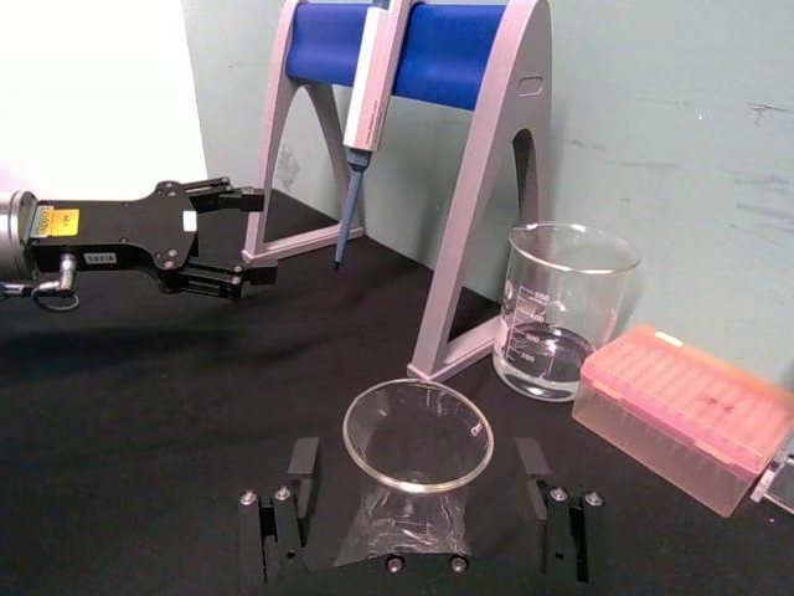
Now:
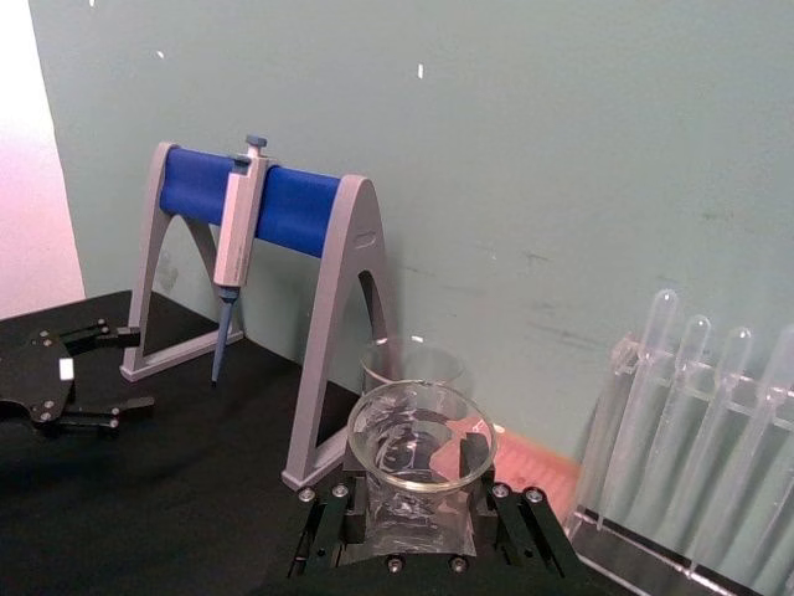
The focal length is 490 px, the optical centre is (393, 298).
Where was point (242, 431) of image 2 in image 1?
[363, 322]
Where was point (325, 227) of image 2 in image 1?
[482, 68]
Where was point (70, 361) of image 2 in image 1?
[193, 214]
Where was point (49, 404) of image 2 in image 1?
[172, 252]
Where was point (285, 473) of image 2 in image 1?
[411, 366]
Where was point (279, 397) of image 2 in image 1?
[402, 294]
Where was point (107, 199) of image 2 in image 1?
[232, 92]
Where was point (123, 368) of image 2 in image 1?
[244, 251]
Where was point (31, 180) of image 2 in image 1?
[164, 76]
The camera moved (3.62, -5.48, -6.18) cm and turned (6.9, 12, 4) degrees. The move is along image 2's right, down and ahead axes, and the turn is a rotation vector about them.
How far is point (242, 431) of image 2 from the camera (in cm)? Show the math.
Same point in image 1: (363, 322)
Lens distortion: small
Without the rotation = (363, 322) rotated by (-6.9, -12, -4) degrees = (260, 390)
Shift in y = 390 - 431 = -41 px
Pixels from centre = 390 - 298 = 92 px
Depth = (focal length * move down - pixels from centre * move ahead) / shift = (490 * (-5.48) - 92 * (-6.18)) / (-41) = (-2685.2 - (-568.56)) / (-41) = -2116.64 / (-41) = 51.6 cm
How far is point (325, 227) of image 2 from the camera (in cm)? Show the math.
Same point in image 1: (482, 68)
Lens distortion: small
Without the rotation = (482, 68) rotated by (-6.9, -12, -4) degrees = (363, 137)
Shift in y = 137 - 227 = -90 px
Pixels from centre = 137 - 298 = -161 px
Depth = (focal length * move down - pixels from centre * move ahead) / shift = (490 * (-5.48) - (-161) * (-6.18)) / (-90) = (-2685.2 - 994.98) / (-90) = -3680.18 / (-90) = 40.9 cm
